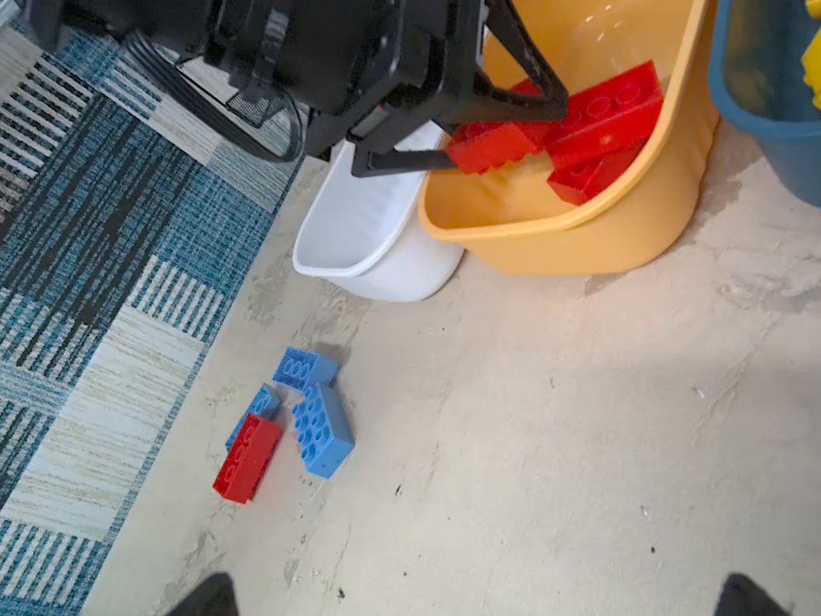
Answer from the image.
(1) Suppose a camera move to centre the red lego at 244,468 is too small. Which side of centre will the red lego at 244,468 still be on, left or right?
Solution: Left.
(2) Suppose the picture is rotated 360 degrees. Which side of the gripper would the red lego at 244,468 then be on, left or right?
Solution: Left.
